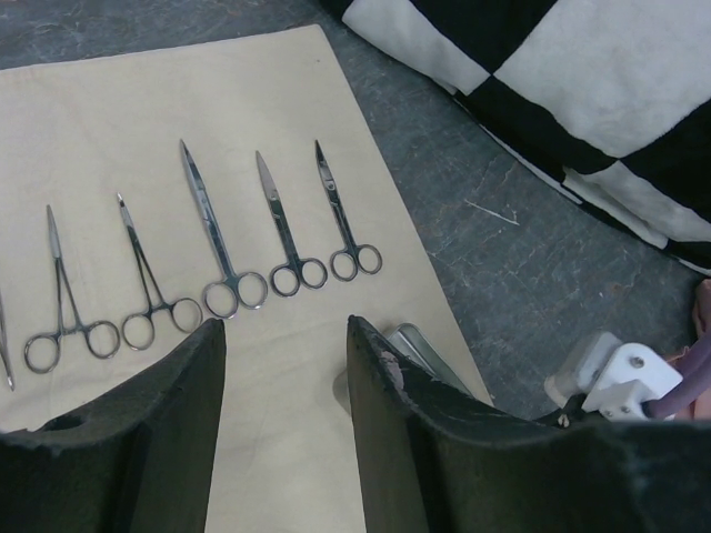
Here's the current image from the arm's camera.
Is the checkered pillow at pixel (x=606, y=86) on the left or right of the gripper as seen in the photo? right
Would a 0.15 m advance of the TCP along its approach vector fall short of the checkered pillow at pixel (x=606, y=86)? Yes.
